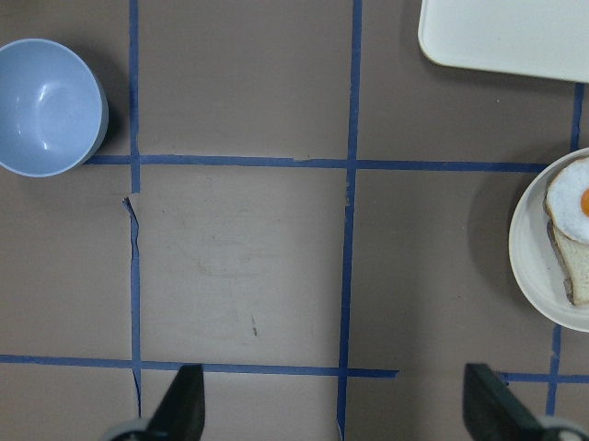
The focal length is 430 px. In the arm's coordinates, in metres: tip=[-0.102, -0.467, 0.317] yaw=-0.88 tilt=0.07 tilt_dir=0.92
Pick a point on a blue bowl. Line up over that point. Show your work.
Blue bowl: pixel (53, 107)
Going straight down, the gripper lands at: (315, 261)
Error right in the image ≈ -0.281 m
Error up in the image ≈ 0.174 m
Image right, in the arm's axes = (cos(yaw), sin(yaw)) = (cos(-0.88), sin(-0.88)) = (0.637, -0.771)
Image up, in the arm's axes = (-sin(yaw), cos(yaw)) = (0.771, 0.637)
Move = error right × image right + error up × image up = -0.281 × (0.637, -0.771) + 0.174 × (0.771, 0.637) = (-0.045, 0.327) m
Target = tip + move = (-0.102, -0.467) + (-0.045, 0.327) = (-0.147, -0.140) m
Length of the move = √((-0.045)² + 0.327²) = 0.330 m
Lined up before the move (within 0.02 m)? 0.330 ≥ 0.02, so no
